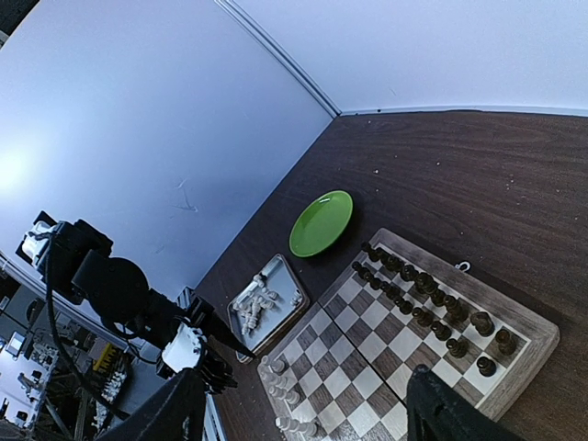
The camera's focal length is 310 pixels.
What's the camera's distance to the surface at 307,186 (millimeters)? 757 mm.
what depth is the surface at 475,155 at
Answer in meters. 0.420 m.
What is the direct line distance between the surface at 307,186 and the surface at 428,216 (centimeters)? 37.9 cm.
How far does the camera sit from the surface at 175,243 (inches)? 34.3 in.
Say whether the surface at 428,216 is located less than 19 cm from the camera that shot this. No.
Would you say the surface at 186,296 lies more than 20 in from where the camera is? Yes.
